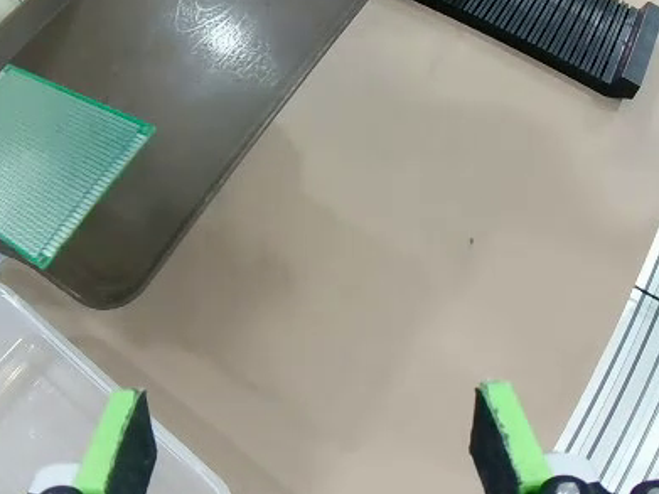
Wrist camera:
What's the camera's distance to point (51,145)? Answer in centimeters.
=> Roughly 33.2 cm.
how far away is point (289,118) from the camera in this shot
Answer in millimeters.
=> Roughly 699 mm from the viewpoint.
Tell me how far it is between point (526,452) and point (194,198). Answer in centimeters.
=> Estimated: 38.8 cm.
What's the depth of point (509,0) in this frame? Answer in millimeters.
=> Approximately 765 mm.
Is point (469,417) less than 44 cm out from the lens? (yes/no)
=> no
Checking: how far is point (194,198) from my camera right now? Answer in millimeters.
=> It's about 467 mm away.
